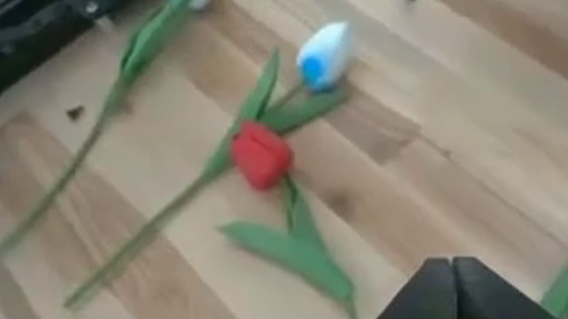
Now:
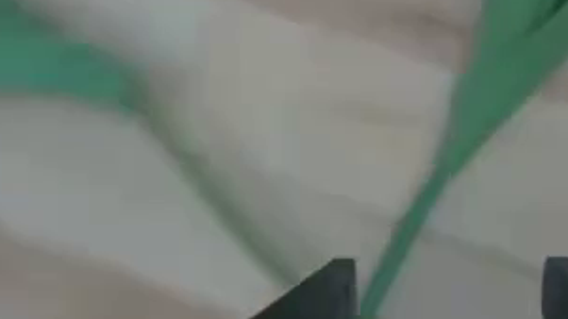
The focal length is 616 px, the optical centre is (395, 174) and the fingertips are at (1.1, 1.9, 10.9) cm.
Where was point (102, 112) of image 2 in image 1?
[327, 297]
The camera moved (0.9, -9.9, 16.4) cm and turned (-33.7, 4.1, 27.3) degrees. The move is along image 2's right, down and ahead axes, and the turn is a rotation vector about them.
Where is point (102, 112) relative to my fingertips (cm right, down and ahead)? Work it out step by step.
Same point in image 1: (327, 297)
Lens distortion: small
With the camera's turn undone = (327, 297) rotated by (33.7, -4.1, -27.3) degrees = (256, -35)
Parallax in x = 256 − 102 = 154 px
Pixels from centre = 256 − 395 = -139 px
Depth = (focal length × move right − pixels from centre × move ahead) ÷ parallax = (616 × 0.9 − (-139) × 16.4) ÷ 154 = (554.4 − (-2279.6)) ÷ 154 = 2834 ÷ 154 = 18.4 cm
Right of the camera = (x − centre x) × depth ÷ focal length = (102 − 395) × 18.4 ÷ 616 = -8.8 cm
Down from the camera = (y − centre y) × depth ÷ focal length = (112 − 174) × 18.4 ÷ 616 = -1.9 cm
Offset = (right, down, depth) − fingertips = (-8.8, -1.9, 18.4) − (1.1, 1.9, 10.9) = (-9.9, -3.8, 7.5) cm
Would the fingertips close on that exact spot? no
